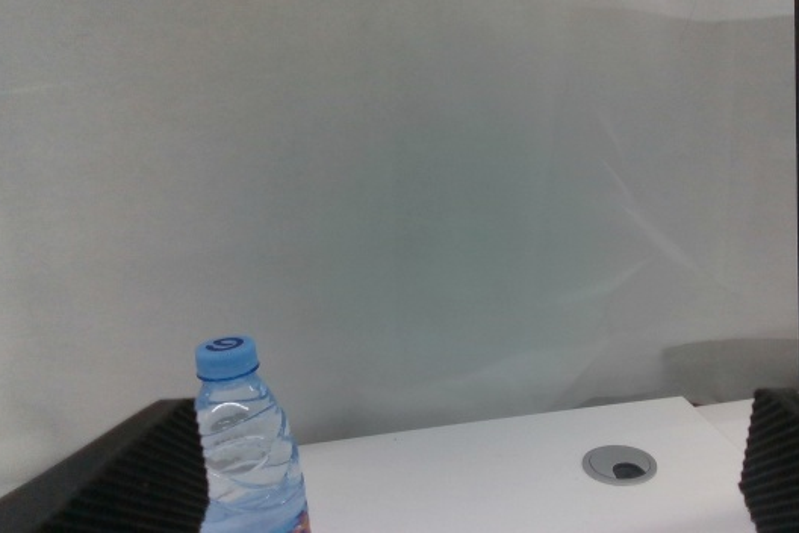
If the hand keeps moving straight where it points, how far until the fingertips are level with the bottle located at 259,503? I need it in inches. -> 7.4 inches
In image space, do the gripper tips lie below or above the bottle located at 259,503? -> above
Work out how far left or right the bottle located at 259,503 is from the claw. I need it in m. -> 0.107 meters left
